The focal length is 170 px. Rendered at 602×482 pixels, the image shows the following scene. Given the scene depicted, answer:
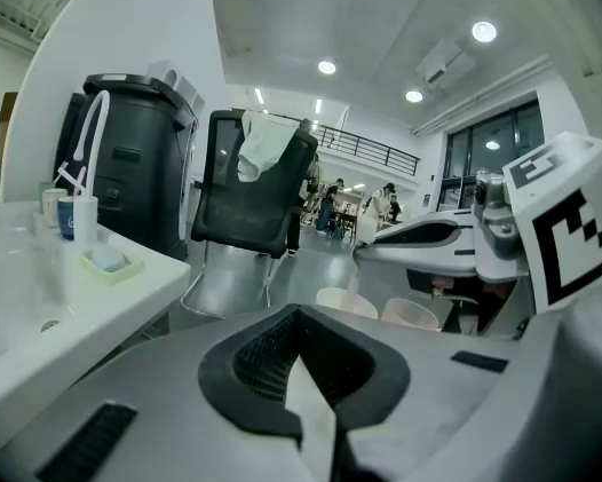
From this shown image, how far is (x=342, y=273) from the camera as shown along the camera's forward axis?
7.063 feet

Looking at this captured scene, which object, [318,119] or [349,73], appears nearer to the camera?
[349,73]

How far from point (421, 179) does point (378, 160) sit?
5.704 feet

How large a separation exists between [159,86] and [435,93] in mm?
6598

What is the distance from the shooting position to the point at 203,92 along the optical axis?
1.807 metres

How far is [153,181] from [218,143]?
32.3cm

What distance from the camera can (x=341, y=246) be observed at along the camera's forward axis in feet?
12.129

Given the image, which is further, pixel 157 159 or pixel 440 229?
pixel 157 159

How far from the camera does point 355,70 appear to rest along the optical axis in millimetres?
3656

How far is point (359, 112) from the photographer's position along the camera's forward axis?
16.537ft

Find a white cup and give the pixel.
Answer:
(50, 208)

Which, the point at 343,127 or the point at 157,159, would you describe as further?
the point at 343,127

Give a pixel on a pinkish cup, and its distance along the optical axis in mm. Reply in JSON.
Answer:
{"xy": [412, 315], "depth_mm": 236}

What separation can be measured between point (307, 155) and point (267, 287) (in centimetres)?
94.1

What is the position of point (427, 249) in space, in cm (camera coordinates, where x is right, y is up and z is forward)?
(8.9, -0.7, 10.8)

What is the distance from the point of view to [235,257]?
1.652 meters

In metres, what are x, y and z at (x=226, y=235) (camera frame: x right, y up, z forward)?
(-0.352, 0.022, 0.772)

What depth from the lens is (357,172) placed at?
5589mm

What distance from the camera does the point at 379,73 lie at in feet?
11.536
